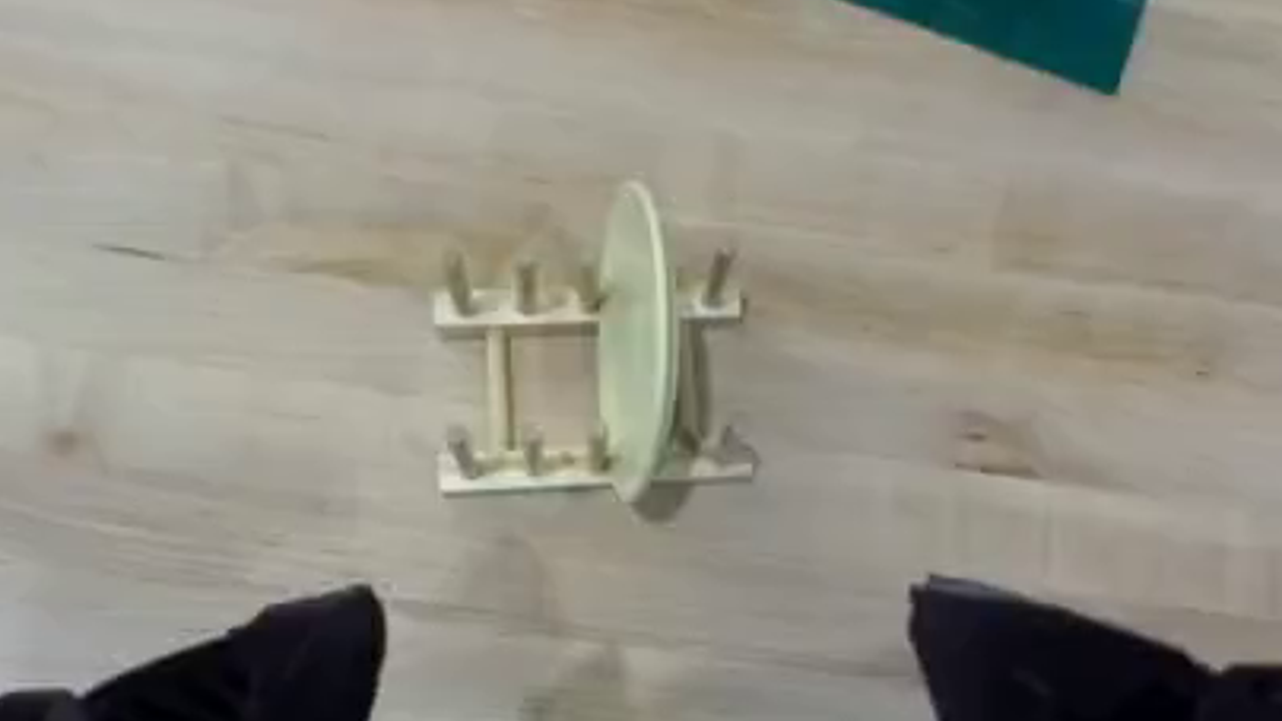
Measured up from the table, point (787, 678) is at zero centimetres.
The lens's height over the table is forty-seven centimetres.
